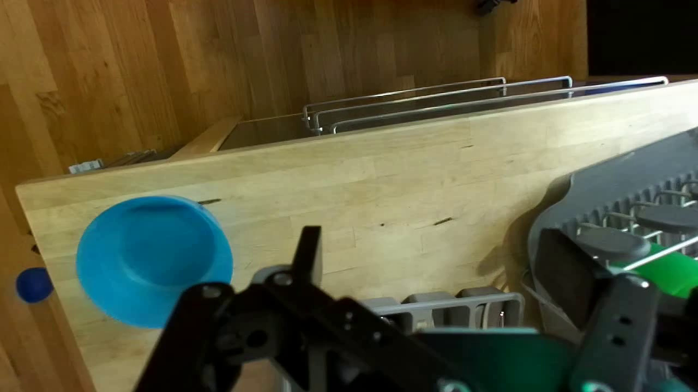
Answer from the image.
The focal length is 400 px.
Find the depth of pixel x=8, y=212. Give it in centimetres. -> ~116.6 centimetres
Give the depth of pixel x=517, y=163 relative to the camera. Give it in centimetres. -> ~41.9 centimetres
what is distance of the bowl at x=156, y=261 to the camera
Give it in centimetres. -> ~37.5 centimetres
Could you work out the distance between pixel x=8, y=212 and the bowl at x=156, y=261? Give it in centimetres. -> ~113.7 centimetres
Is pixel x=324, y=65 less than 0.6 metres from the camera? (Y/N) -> N
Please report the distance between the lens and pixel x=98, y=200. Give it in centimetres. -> ~35.2 centimetres
